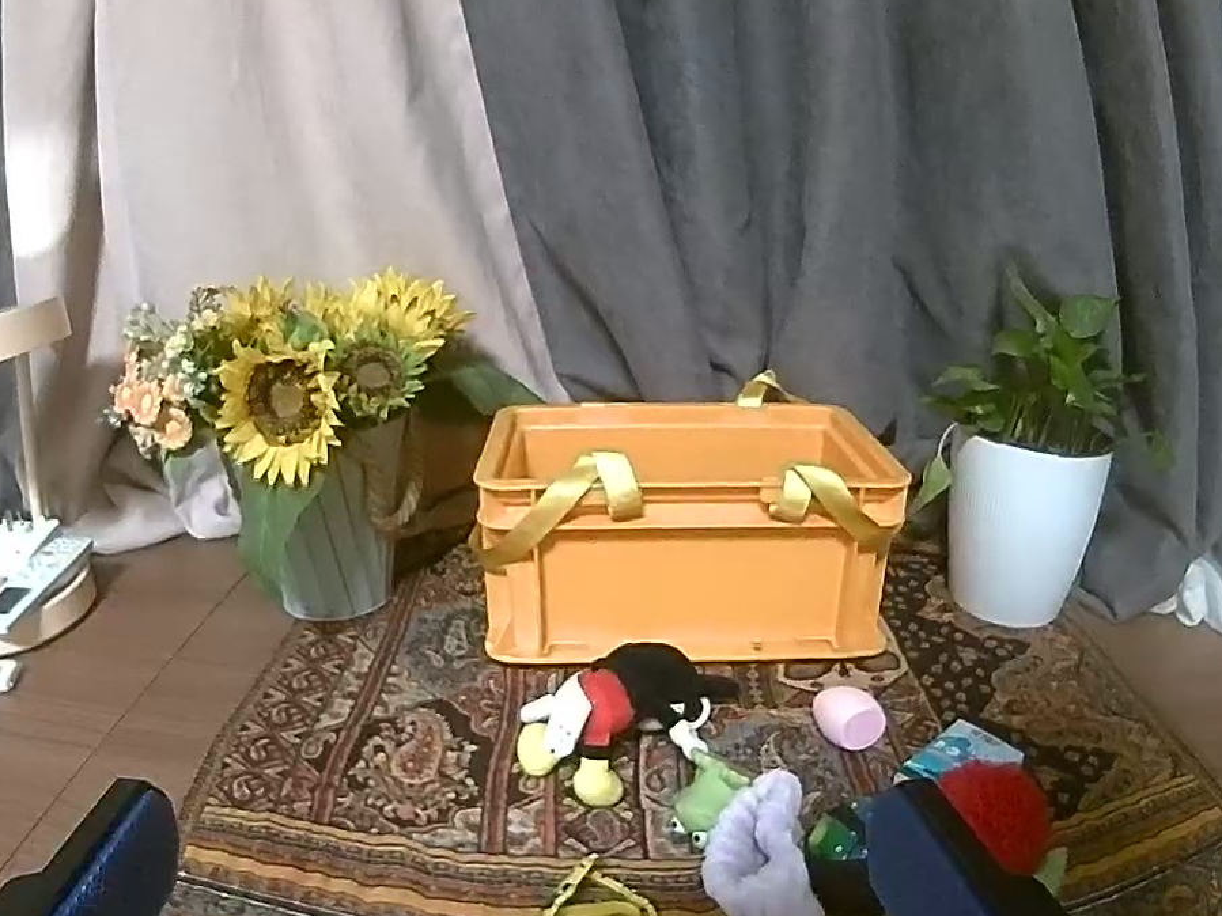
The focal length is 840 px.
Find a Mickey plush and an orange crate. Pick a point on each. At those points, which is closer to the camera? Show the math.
Mickey plush: at (649, 681), depth ≈ 48.6 cm
Orange crate: at (738, 559), depth ≈ 55.2 cm
Depths: 48.6 < 55.2
Answer: Mickey plush
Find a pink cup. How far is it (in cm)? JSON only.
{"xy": [844, 712], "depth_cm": 47.8}
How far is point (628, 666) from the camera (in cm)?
49.3
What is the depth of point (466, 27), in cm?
65.7
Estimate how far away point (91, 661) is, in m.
0.63
